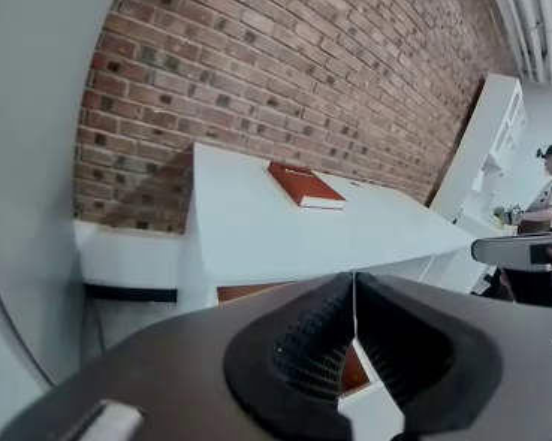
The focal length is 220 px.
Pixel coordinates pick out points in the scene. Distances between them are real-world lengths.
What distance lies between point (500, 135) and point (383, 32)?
1350 mm

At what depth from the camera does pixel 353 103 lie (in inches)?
35.58

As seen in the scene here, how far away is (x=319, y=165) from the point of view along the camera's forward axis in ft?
3.403

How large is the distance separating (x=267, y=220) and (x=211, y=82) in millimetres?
528

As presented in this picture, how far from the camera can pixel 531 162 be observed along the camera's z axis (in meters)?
1.403

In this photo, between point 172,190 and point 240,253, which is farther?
point 172,190

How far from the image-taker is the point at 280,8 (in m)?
0.586

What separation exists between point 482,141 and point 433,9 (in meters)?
1.063

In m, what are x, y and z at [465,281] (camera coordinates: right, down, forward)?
(1.399, 0.574, 1.376)

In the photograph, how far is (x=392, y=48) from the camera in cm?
77.4

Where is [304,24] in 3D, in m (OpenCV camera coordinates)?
(0.058, -0.714, 0.639)

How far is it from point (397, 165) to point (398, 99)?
43.3 centimetres

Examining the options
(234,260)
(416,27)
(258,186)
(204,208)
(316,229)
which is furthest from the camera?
(416,27)

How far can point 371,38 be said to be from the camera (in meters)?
0.723

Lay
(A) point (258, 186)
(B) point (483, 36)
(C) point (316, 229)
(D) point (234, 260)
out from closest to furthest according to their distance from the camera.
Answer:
(D) point (234, 260)
(C) point (316, 229)
(A) point (258, 186)
(B) point (483, 36)

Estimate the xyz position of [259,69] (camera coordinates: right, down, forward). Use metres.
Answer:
(-0.088, -0.527, 0.710)

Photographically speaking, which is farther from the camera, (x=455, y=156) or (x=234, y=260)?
(x=455, y=156)

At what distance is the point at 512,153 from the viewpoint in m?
1.417

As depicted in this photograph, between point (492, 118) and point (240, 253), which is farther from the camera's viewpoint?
point (492, 118)

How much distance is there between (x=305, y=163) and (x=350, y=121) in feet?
0.982

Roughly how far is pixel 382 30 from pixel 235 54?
686 mm

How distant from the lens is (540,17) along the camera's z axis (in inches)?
19.05

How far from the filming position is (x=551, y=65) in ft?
2.534
